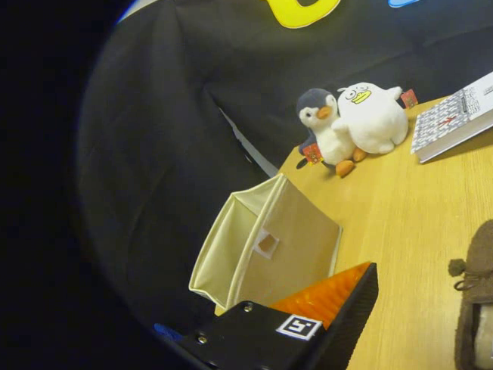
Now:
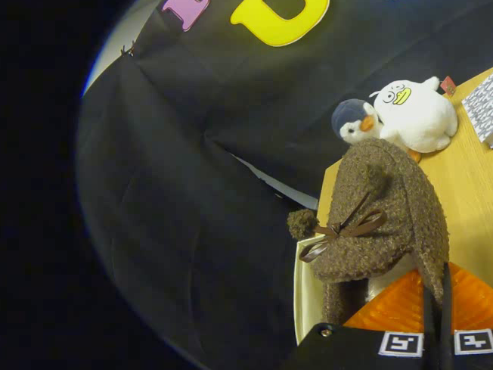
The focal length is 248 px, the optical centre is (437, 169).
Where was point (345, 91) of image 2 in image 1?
[329, 82]
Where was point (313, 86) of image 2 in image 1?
[304, 71]
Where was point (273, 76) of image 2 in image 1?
[275, 54]
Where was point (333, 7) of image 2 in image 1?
[342, 4]
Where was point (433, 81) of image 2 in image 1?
[396, 90]
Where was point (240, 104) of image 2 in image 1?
[240, 70]
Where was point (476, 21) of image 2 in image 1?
[467, 44]
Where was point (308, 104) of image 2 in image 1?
[296, 86]
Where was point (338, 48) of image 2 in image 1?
[336, 42]
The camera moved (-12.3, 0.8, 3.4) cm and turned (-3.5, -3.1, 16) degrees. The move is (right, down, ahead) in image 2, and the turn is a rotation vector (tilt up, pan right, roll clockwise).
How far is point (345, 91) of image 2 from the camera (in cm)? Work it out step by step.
In image 1: (329, 82)
Lens distortion: too large to triangulate
Depth ~ 74.9 cm
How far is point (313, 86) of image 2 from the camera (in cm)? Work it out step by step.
In image 1: (304, 71)
Lens distortion: too large to triangulate
Depth ~ 70.8 cm
